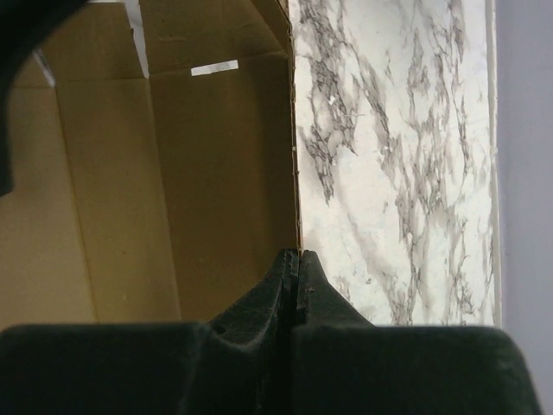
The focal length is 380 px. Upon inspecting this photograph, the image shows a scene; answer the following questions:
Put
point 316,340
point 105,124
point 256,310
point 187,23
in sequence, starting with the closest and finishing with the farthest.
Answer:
point 316,340 → point 256,310 → point 187,23 → point 105,124

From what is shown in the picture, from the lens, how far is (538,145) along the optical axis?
1.621ft

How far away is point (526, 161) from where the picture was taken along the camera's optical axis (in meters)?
0.512

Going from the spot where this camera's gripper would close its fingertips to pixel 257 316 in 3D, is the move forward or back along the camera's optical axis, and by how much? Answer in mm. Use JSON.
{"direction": "back", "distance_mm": 67}

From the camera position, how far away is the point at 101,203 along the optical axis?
226 mm

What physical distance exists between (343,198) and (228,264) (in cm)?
16.1

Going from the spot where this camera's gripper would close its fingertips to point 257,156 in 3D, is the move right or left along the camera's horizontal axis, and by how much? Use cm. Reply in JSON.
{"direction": "left", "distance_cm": 2.0}

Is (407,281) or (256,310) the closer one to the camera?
(256,310)

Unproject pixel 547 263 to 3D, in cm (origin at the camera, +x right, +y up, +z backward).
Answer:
(41.0, -8.5, -52.5)

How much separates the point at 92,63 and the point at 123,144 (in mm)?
44

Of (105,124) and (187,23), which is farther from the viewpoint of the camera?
(105,124)

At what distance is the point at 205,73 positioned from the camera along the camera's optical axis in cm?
19.8

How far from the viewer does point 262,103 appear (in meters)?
0.190

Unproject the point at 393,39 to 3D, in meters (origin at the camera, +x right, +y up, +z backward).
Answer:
(0.118, 0.170, -0.368)

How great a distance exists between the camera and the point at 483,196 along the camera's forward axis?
20.25 inches

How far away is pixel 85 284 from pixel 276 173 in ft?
0.439

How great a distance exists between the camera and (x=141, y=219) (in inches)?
9.12

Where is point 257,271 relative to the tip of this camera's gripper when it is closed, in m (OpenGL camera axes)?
(-0.020, -0.017, -0.065)

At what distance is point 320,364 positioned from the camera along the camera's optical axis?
3.1 centimetres

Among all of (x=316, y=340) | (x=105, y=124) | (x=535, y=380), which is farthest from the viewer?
(x=535, y=380)

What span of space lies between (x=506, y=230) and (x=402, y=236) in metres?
0.276

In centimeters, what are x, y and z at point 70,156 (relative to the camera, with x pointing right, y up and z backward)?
(-11.3, 2.8, -21.8)

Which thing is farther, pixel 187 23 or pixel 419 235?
pixel 419 235

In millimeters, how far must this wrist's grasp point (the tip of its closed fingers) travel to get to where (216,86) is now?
104

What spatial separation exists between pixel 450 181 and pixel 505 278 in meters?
0.249

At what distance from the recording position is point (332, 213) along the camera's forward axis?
0.342 meters
